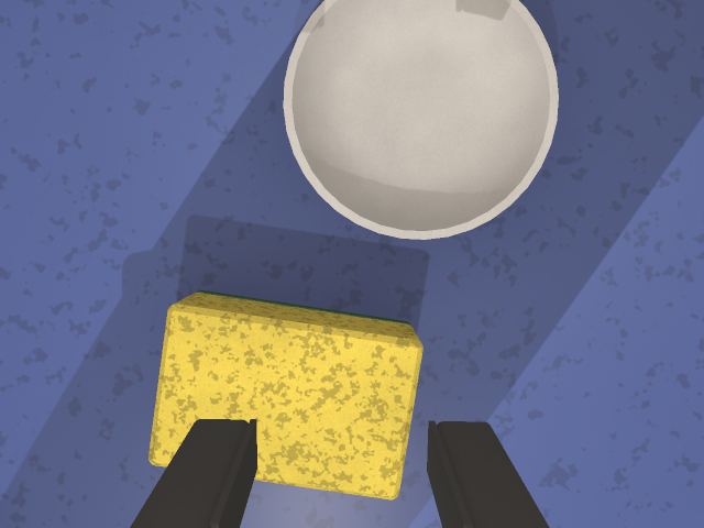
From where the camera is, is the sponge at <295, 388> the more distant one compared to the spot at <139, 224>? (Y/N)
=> N.
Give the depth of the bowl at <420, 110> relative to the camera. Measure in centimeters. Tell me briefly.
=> The distance between the lens and the bowl at <420, 110> is 23.1 centimeters.
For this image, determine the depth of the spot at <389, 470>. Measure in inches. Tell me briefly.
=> Measured from the camera, the spot at <389, 470> is 8.1 inches away.
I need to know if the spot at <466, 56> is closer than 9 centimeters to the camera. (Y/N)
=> N.
